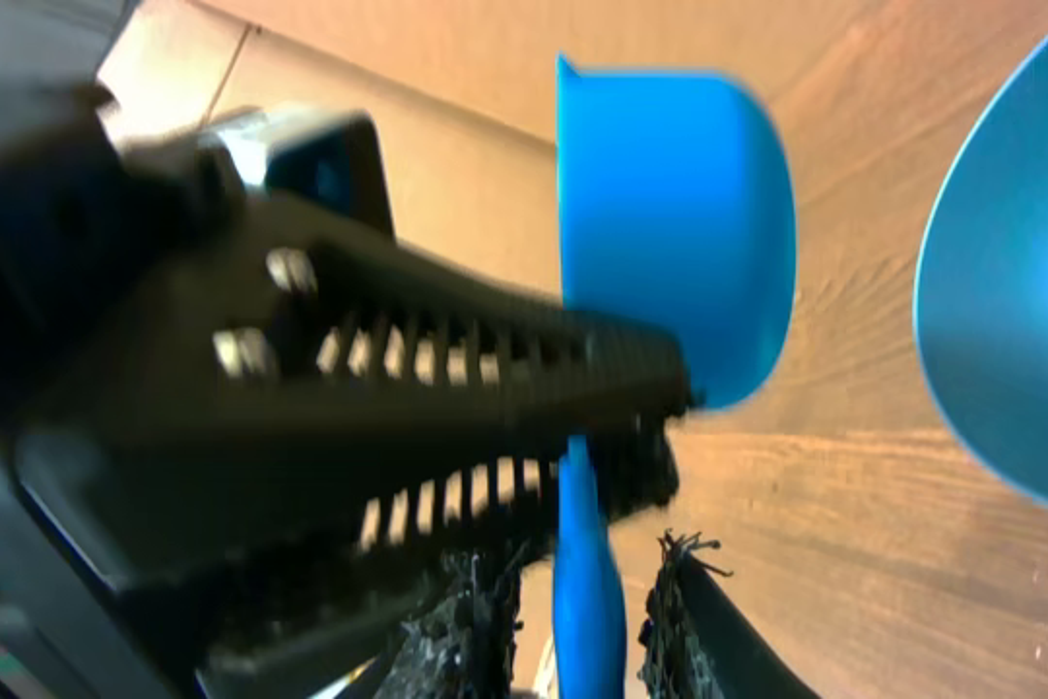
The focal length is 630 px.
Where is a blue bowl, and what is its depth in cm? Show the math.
Pixel: (678, 214)
Endpoints: (561, 233), (794, 233)
Apparent size = 794 − 561 = 233 px
Actual size ≈ 4.2 cm
Depth = focal length × actual size / apparent size = 630 × 4.2 / 233 = 11.4 cm
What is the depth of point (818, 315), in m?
0.484
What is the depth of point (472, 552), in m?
0.096
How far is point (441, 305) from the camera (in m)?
0.099
